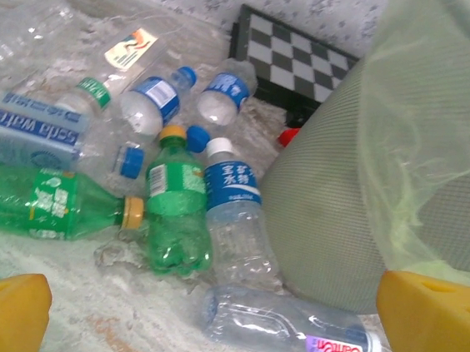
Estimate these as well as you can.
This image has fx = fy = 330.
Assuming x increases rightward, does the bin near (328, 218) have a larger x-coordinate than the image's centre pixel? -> yes
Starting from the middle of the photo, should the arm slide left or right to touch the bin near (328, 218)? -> right
